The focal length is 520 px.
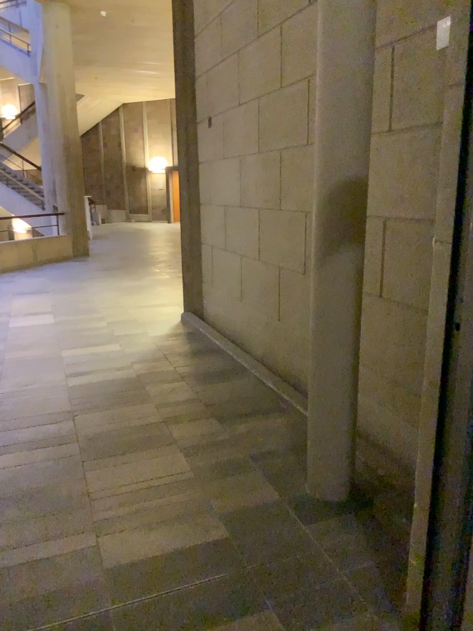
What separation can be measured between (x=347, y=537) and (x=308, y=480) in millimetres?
323

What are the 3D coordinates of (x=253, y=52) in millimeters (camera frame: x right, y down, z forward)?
(132, -1861, 3805)

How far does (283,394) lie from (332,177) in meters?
1.88

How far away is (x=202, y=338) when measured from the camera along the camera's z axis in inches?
194

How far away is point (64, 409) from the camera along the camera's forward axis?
336 cm

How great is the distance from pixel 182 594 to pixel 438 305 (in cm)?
130

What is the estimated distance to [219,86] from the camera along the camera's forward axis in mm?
4586

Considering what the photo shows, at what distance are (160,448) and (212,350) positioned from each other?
5.88 ft

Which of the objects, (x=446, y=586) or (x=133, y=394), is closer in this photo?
(x=446, y=586)

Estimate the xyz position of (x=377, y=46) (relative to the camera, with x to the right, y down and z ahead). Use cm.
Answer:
(62, -114, 230)

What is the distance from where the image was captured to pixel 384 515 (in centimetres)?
219

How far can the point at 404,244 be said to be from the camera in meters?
2.45

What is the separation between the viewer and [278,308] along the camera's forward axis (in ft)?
12.4

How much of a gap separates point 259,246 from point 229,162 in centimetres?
91

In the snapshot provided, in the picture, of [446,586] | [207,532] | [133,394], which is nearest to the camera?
[446,586]

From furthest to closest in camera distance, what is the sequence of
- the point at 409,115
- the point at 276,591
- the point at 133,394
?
the point at 133,394 → the point at 409,115 → the point at 276,591

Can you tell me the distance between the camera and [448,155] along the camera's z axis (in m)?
1.32

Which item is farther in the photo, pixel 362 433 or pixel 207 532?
pixel 362 433

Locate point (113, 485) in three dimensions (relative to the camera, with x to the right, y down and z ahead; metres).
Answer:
(-0.58, 0.84, 2.48)

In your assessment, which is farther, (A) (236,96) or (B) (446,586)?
(A) (236,96)

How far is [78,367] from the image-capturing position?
13.6 ft

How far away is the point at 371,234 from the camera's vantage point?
102 inches

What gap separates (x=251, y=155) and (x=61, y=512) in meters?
2.82
